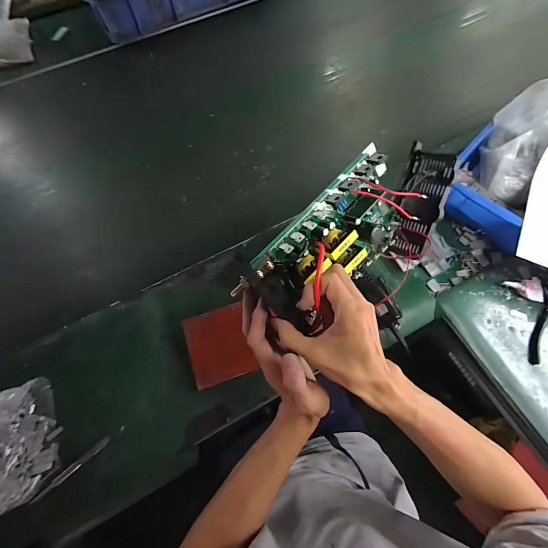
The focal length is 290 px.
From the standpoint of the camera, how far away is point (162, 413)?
0.469 metres

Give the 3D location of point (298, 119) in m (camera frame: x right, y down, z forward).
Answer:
(0.133, -0.828, 1.567)

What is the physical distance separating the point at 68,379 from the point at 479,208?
76.8cm

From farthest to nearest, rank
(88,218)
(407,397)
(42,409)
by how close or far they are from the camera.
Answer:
1. (88,218)
2. (42,409)
3. (407,397)

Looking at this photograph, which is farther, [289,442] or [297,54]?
[297,54]

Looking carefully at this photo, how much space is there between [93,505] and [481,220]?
2.549 feet

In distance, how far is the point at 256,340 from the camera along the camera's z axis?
30.7cm

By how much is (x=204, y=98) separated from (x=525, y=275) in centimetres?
122.7

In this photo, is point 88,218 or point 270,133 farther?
point 270,133

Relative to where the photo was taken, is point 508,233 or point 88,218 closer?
point 508,233

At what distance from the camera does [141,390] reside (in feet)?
1.568

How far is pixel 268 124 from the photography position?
146.0cm

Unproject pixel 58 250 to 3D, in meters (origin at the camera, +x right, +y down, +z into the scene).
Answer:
(-0.894, -0.097, 1.213)

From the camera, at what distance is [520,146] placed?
55.1cm

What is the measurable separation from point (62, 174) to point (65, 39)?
1.410ft

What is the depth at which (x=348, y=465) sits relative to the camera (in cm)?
49.0

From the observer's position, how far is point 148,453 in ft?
1.463

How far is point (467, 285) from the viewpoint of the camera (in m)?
0.530

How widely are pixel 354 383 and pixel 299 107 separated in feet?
5.235

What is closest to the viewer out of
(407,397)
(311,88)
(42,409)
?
(407,397)

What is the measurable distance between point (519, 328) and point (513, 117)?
1.334ft

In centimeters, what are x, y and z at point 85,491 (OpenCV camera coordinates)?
(-27.1, 31.2, 41.9)

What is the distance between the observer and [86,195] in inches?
46.22
